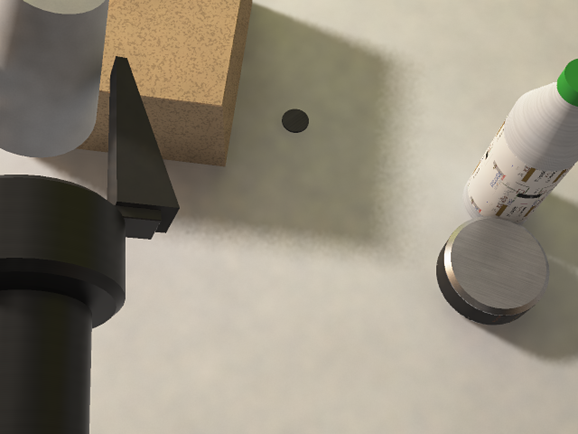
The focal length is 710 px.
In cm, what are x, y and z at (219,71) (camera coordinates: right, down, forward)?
(-5.4, -11.3, 55.2)

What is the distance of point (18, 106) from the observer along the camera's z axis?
0.343 metres

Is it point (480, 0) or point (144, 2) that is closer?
point (144, 2)

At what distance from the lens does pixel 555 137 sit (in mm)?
490

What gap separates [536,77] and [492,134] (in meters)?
0.084

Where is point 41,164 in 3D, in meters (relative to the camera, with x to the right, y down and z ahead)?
(-0.215, -0.046, 0.616)

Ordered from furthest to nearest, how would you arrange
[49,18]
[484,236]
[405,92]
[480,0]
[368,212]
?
[480,0] → [405,92] → [368,212] → [484,236] → [49,18]

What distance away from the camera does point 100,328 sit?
55.8 cm

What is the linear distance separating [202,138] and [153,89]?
0.064 m

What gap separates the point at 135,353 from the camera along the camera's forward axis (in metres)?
0.551

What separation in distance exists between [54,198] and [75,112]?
10.2 cm

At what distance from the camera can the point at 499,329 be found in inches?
22.73

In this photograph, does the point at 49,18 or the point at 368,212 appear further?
the point at 368,212

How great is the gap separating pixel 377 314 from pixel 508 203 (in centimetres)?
13.8

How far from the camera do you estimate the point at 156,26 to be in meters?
0.567

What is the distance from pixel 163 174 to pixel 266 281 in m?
0.268

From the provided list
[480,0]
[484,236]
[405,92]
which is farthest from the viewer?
[480,0]

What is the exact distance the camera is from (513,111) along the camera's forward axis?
51.4 centimetres

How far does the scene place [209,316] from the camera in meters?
0.568

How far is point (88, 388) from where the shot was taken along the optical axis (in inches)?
10.67

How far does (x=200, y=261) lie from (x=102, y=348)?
103 millimetres

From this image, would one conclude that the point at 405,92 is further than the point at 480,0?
No

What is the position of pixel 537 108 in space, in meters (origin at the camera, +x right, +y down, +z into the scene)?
(0.172, -0.075, 0.492)
